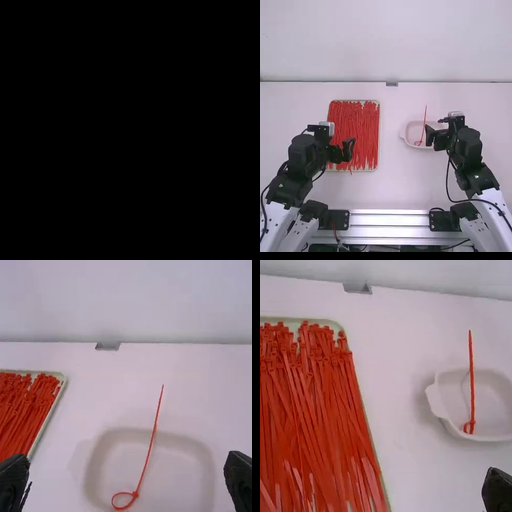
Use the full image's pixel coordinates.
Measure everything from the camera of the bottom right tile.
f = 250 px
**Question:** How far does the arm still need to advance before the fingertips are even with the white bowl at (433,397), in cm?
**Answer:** 28

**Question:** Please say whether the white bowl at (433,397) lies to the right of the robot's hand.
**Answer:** Yes

